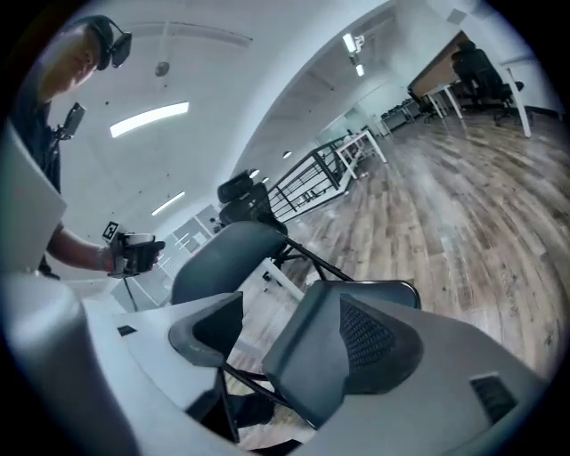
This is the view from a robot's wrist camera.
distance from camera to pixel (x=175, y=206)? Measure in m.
4.196 metres
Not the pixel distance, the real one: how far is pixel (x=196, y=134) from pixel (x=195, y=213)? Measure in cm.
294.8 centimetres
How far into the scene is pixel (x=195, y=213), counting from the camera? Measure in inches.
182.8 inches
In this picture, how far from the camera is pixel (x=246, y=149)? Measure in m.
2.962 metres
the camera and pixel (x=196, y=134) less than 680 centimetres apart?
Yes
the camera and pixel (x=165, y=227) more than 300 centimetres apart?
Yes
